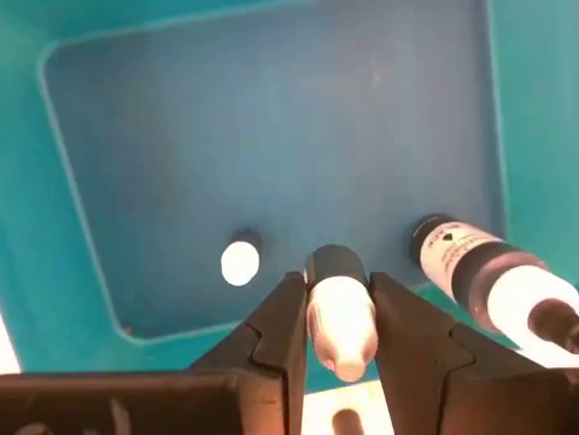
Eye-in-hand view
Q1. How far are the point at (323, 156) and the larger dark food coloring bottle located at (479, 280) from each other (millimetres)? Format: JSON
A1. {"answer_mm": 101}

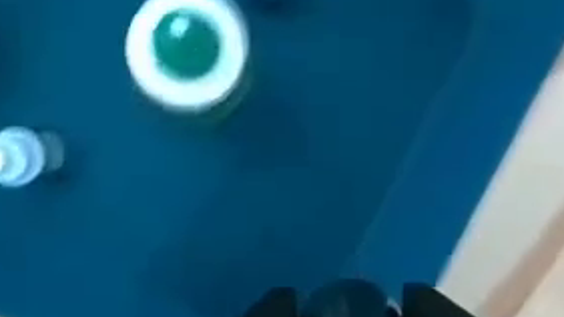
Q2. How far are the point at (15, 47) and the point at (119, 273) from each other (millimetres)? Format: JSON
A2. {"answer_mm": 93}

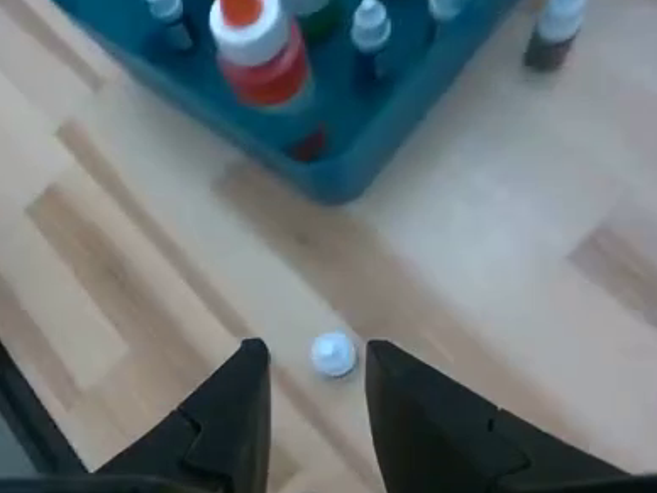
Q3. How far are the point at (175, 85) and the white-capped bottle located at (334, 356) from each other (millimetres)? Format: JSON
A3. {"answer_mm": 133}

